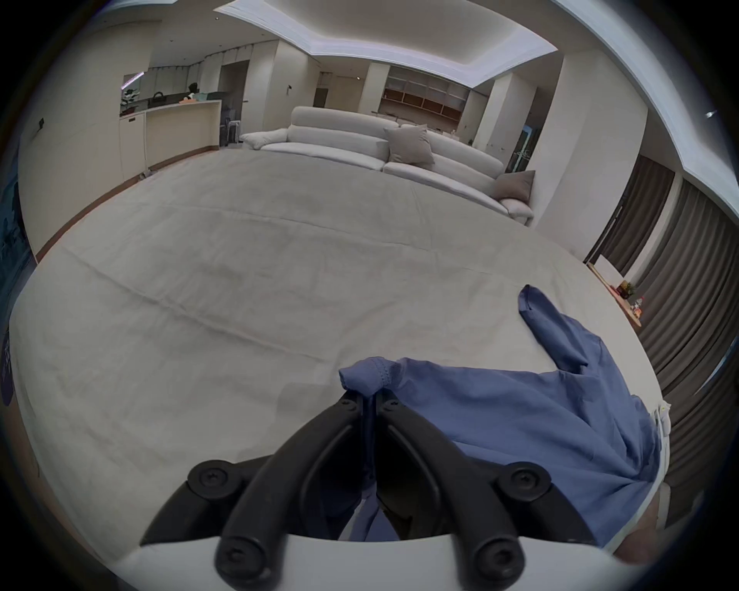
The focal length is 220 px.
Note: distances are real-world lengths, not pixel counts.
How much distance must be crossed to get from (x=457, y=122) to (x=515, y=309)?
5.917 metres

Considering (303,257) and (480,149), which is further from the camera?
(480,149)

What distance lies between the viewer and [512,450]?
11.5 cm

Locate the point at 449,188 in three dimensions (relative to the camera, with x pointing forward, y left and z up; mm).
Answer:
(1532, -632, 860)

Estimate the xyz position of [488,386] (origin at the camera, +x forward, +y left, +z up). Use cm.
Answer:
(14.7, -9.4, -7.1)

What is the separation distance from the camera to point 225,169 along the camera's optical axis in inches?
19.01

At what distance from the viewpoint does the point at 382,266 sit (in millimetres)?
276

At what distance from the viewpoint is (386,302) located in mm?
231

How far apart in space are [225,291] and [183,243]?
13.6 cm

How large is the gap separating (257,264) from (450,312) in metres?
0.230

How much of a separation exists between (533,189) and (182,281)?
2.338 m

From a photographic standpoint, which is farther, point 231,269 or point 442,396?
point 231,269

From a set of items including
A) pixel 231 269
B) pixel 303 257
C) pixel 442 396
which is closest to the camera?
pixel 442 396

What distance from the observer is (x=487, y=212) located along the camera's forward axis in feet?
2.379

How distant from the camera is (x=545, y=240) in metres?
0.751

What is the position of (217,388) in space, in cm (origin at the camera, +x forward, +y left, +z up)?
(12.8, 11.3, -6.9)

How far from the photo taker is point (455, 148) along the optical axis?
1763mm

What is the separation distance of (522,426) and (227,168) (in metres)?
0.832

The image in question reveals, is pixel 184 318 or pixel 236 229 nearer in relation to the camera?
pixel 184 318

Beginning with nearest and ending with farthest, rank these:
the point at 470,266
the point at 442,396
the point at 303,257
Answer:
the point at 442,396, the point at 303,257, the point at 470,266

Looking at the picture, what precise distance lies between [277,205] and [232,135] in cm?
522.0

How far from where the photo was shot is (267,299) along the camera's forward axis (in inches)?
7.77

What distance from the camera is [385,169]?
5.122ft
